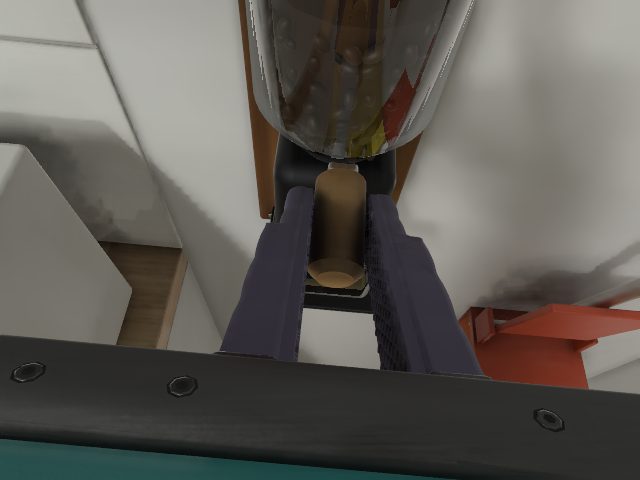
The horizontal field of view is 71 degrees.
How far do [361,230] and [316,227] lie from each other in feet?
0.06

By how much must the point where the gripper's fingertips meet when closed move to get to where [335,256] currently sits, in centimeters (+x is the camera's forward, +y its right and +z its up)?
(-2.8, -0.2, -1.8)

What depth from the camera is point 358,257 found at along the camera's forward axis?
0.605 feet

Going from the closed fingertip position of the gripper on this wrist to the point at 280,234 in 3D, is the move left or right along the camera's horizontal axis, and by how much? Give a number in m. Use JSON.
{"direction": "left", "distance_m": 0.022}

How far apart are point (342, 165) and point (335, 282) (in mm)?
55

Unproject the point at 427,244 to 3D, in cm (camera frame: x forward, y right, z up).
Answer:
(54.3, 13.0, -0.5)

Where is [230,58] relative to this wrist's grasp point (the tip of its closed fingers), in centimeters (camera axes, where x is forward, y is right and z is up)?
(12.4, -7.5, 12.2)

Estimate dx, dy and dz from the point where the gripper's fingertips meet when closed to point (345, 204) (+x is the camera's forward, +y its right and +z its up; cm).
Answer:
(-1.5, 0.2, 0.4)

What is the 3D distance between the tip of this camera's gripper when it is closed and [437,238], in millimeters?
347

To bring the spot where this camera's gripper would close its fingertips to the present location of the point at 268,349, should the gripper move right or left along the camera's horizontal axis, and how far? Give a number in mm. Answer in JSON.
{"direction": "left", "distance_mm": 20}

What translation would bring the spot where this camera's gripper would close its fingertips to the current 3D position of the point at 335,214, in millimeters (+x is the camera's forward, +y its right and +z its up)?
(-17, -2, -1)

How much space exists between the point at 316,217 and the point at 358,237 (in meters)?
0.02

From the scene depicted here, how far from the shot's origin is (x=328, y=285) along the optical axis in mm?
193

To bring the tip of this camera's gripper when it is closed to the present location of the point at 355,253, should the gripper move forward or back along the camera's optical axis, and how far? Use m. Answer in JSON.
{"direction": "back", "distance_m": 0.024}

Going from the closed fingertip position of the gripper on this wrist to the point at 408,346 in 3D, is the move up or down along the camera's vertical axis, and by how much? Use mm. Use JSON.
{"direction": "down", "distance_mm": 36}

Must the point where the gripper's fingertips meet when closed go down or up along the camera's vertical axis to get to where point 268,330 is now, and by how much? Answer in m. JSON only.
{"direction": "down", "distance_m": 0.032}

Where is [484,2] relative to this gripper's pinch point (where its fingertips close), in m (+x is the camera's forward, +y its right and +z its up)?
(0.074, 0.094, 0.137)

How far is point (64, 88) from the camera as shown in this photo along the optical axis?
36.3 centimetres

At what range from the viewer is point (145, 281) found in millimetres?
563

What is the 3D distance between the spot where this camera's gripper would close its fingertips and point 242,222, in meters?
0.34
